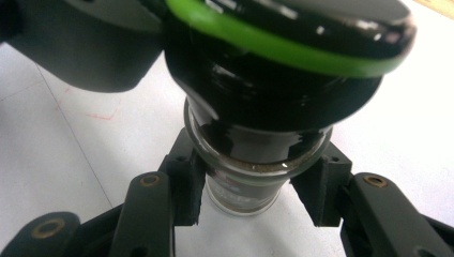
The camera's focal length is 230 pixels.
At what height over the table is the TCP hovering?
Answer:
Approximately 30 mm
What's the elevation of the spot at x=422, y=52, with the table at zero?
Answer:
Approximately 0 mm
